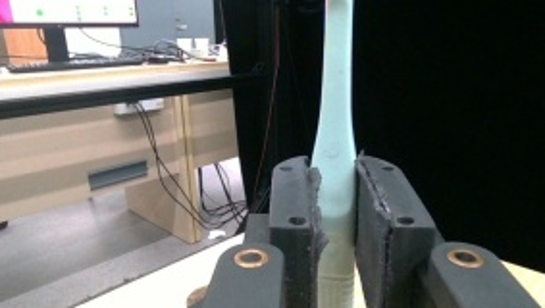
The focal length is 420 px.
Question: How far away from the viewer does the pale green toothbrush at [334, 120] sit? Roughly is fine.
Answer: It's roughly 0.1 m from the lens.

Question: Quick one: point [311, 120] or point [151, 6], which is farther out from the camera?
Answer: Point [151, 6] is more distant.

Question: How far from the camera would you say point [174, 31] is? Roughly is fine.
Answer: The depth is 3.9 m.

